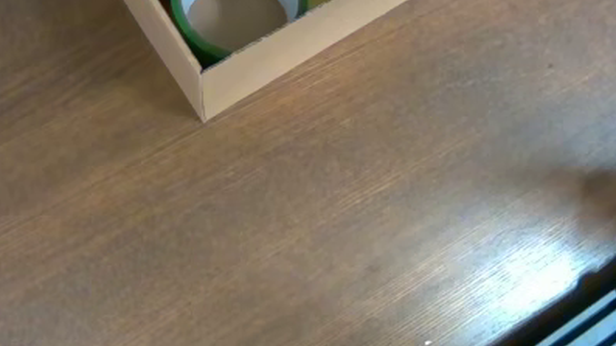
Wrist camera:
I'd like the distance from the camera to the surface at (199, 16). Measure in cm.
37.3
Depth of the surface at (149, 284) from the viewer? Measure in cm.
34.2
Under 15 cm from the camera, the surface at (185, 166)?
No
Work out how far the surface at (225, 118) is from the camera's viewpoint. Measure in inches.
14.6
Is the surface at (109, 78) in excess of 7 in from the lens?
Yes
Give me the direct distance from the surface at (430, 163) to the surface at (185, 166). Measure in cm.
18.4
